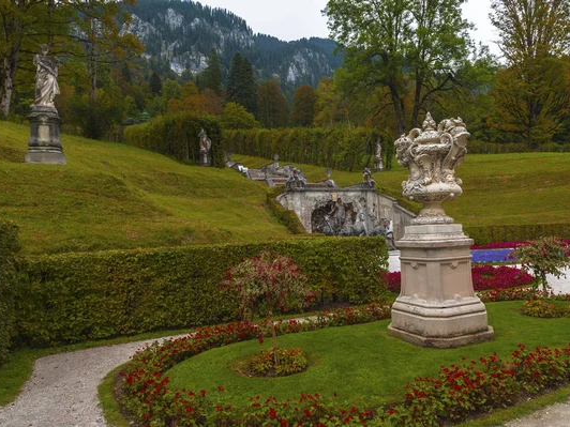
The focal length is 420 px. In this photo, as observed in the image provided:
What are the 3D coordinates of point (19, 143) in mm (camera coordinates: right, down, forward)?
(-13752, -3614, 22286)

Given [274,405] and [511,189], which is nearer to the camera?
[274,405]

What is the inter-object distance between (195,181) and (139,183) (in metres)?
4.13

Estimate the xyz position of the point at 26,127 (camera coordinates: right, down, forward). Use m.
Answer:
(-16.65, -5.52, 27.64)

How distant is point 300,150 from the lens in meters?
54.4

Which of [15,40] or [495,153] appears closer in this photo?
[15,40]

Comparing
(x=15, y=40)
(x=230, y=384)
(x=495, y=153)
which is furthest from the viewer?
(x=495, y=153)

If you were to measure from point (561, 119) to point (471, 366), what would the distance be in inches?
2319

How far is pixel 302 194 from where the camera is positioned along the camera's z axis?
89.1ft

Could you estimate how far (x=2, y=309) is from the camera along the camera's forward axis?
26.4 feet

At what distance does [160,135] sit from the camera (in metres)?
37.0

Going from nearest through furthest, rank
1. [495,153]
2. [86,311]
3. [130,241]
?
1. [86,311]
2. [130,241]
3. [495,153]

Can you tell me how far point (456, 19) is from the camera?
38219mm

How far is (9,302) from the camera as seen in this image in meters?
8.47

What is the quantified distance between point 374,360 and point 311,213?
68.7 ft

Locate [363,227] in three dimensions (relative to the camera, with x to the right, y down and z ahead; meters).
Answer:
(4.98, 0.88, 26.67)

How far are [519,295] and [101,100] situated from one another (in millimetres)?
35353

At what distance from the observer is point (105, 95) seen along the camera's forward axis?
37.9m

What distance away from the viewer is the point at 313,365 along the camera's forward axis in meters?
6.71

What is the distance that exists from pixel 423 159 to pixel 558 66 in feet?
155

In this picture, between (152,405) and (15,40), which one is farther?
(15,40)

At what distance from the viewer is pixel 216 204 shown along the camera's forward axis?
77.9 ft

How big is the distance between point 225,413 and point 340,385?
1.70 metres
